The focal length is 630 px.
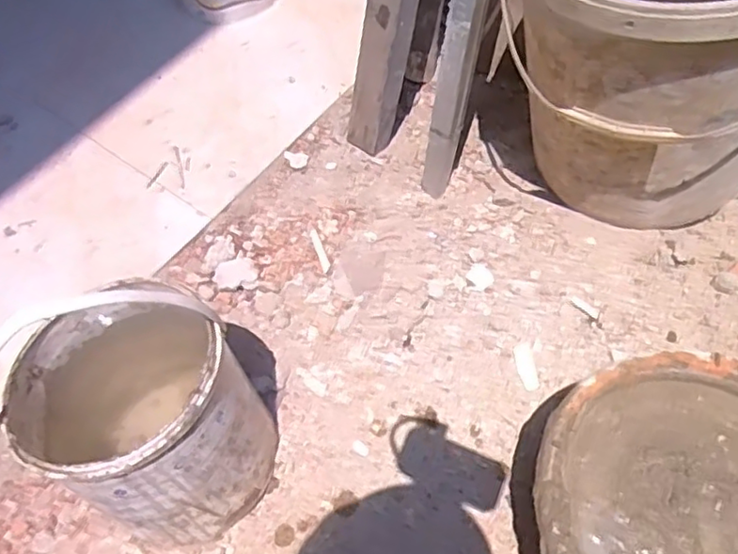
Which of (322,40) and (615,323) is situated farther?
(322,40)

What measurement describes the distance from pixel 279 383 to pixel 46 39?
1022mm

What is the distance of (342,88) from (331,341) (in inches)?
16.01

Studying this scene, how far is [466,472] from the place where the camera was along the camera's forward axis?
0.623 meters

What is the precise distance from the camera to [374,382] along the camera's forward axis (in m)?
0.688

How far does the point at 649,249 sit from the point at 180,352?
1.769 feet

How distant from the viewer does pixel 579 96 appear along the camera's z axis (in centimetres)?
60.8

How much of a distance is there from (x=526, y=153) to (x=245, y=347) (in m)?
0.437

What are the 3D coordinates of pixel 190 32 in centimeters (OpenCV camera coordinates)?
(-43.0, -58.9, 149.6)

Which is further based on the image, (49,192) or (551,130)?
(49,192)

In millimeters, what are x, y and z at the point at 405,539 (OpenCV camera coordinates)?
(33, 239, 591)

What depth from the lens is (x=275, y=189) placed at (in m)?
0.846

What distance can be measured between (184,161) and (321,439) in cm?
44.1

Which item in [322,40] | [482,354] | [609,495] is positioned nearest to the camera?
[609,495]

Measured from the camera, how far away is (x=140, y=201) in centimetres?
83.4

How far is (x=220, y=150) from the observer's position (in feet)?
2.849

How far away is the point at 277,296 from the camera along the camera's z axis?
764 millimetres

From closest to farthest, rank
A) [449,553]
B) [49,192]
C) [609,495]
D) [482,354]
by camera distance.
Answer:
[609,495] < [449,553] < [482,354] < [49,192]

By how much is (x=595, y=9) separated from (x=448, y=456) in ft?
1.402

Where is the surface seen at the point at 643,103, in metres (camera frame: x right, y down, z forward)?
(0.253, -0.159, 0.578)

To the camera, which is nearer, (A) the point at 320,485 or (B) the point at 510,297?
(A) the point at 320,485

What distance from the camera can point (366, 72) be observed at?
2.649ft

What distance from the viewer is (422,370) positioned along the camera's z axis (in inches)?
27.11
